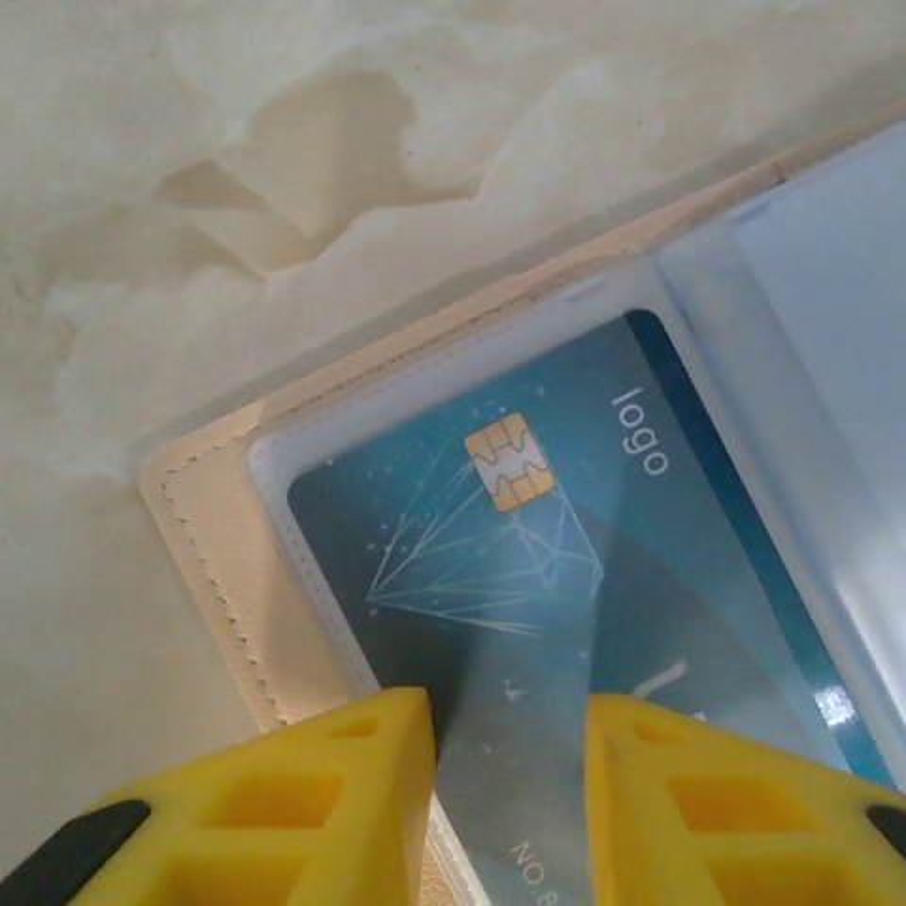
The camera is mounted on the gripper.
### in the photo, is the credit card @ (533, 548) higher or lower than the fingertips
higher

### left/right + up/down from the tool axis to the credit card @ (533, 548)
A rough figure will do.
0 centimetres right / 2 centimetres up

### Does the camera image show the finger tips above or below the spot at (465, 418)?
below

